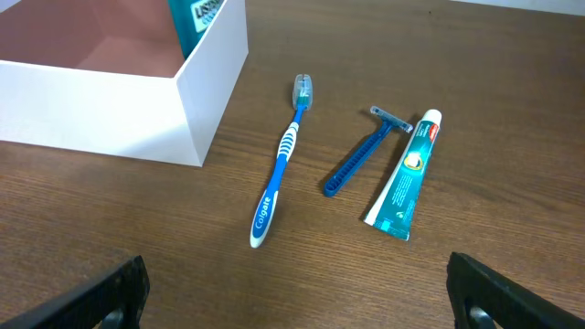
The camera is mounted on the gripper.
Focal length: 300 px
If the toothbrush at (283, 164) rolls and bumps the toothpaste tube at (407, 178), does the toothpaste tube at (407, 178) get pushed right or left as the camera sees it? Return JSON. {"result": "right"}
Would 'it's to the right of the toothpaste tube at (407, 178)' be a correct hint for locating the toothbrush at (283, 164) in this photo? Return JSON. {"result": "no"}
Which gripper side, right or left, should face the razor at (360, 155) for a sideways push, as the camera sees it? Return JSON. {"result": "right"}
